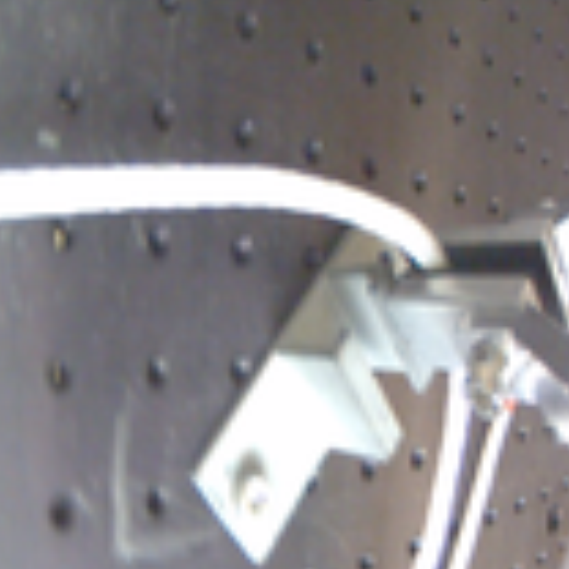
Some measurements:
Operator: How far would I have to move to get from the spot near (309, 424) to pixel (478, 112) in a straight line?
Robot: 0.130 m
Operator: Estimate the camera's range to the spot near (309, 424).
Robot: 0.166 m
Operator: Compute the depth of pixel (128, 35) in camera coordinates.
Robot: 0.138 m
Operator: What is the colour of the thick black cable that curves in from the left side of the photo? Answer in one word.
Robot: White
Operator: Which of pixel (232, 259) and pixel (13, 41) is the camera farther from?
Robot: pixel (232, 259)
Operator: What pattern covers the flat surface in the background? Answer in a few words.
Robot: Rows of small dark holes
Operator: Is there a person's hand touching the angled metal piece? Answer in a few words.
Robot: No, no hand is visible
